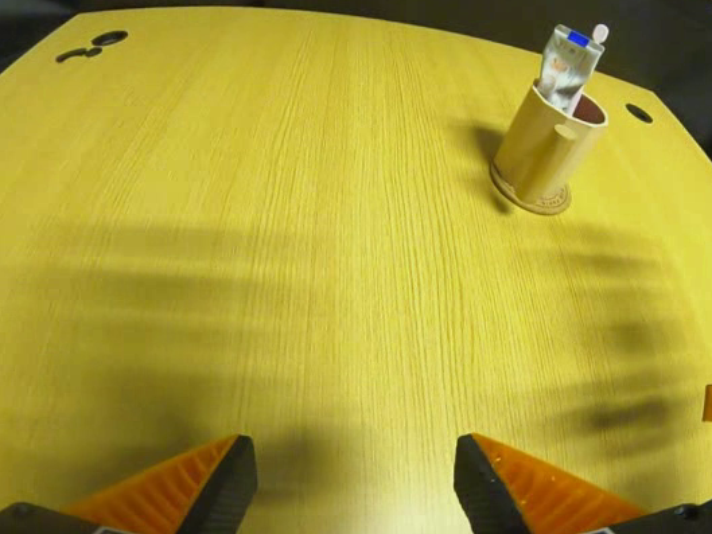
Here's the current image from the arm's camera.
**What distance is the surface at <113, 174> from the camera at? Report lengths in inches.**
Maybe 12.9 inches.

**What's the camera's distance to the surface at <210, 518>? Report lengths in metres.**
Roughly 0.090 metres.

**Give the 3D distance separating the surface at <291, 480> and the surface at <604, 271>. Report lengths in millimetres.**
Around 327 millimetres, point to point.

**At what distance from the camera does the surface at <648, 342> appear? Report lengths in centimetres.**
It's roughly 30.8 centimetres from the lens.

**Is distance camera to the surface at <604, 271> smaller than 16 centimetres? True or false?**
false

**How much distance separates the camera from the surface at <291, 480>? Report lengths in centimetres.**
It's about 22.0 centimetres away.

